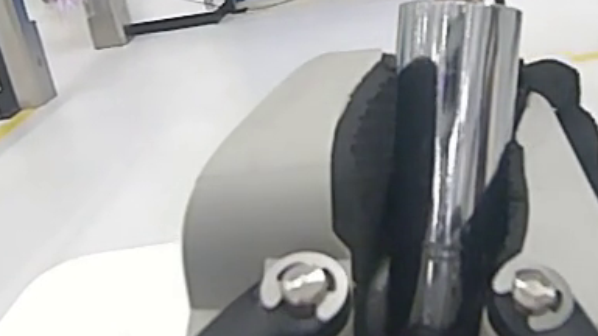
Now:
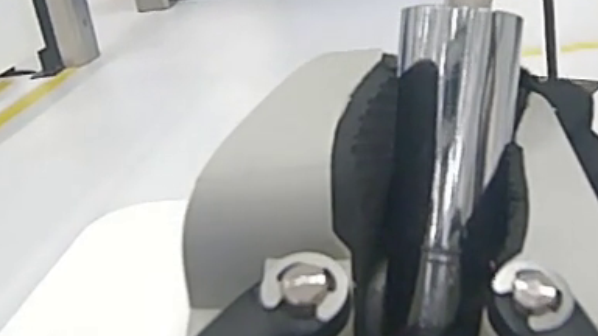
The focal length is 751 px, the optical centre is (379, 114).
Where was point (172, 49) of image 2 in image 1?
[130, 85]
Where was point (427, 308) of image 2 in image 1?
moved
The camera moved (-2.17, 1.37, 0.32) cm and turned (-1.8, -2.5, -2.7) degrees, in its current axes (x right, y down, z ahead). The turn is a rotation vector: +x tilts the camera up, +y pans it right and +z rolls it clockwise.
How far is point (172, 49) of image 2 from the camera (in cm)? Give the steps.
Match in image 1: (130, 85)
Lens distortion: small
Corrected for the turn = (130, 85) rotated by (1.8, 2.5, 2.7) degrees = (168, 51)
Parallax in x = 168 - 172 = -4 px, too small to triangulate
Depth by eye ≈ 404.2 cm
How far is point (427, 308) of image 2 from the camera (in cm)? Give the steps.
Match in image 1: it moved, so can't triangulate
Depth by eye ≈ 10.8 cm
